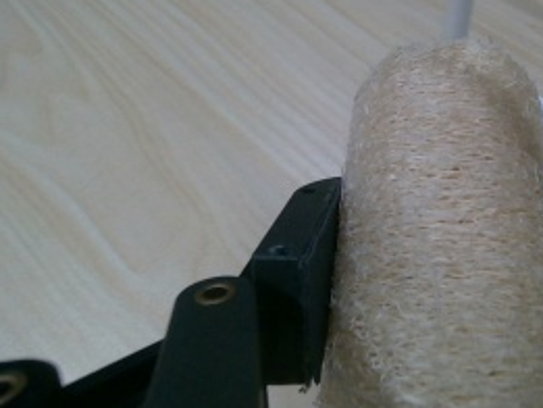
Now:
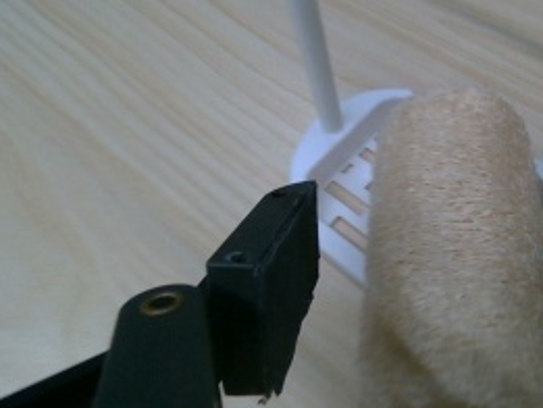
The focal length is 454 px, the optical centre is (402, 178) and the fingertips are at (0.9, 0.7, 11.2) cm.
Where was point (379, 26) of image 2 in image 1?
[473, 26]
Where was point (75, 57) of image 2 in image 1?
[189, 32]
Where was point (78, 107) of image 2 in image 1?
[193, 77]
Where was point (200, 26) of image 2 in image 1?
[304, 12]
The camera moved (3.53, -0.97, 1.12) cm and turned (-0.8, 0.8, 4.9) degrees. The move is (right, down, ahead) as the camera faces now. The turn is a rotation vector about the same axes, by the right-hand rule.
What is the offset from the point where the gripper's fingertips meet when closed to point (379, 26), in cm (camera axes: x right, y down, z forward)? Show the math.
In image 1: (473, 26)
Lens distortion: small
Corrected for the turn = (473, 26) rotated by (0.8, -0.8, -4.9) degrees = (453, 14)
Parallax in x = 453 - 379 = 74 px
Pixels from centre = 453 - 402 = 51 px
Depth = (focal length * move right - pixels from centre * move ahead) / parallax = (454 * 3.53 - 51 * 1.12) / 74 = (1602.62 - 57.12) / 74 = 1545.5 / 74 = 20.9 cm
Right of the camera = (x - centre x) * depth / focal length = (379 - 402) * 20.9 / 454 = -1.1 cm
Down from the camera = (y - centre y) * depth / focal length = (26 - 178) * 20.9 / 454 = -7.0 cm
Offset = (right, down, depth) - fingertips = (-1.1, -7.0, 20.9) - (0.9, 0.7, 11.2) = (-2.0, -7.7, 9.7) cm
Between the fingers? no
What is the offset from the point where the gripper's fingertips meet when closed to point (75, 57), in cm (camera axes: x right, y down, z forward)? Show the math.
In image 1: (189, 32)
Lens distortion: small
Corrected for the turn = (189, 32) rotated by (0.8, -0.8, -4.9) degrees = (168, 43)
Parallax in x = 168 - 75 = 93 px
Pixels from centre = 168 - 402 = -234 px
Depth = (focal length * move right - pixels from centre * move ahead) / parallax = (454 * 3.53 - (-234) * 1.12) / 93 = (1602.62 - (-262.08)) / 93 = 1864.7 / 93 = 20.1 cm
Right of the camera ~ -14.7 cm
Down from the camera ~ -5.4 cm
Offset = (right, down, depth) - fingertips = (-14.7, -5.4, 20.1) - (0.9, 0.7, 11.2) = (-15.6, -6.1, 8.9) cm
Between the fingers? no
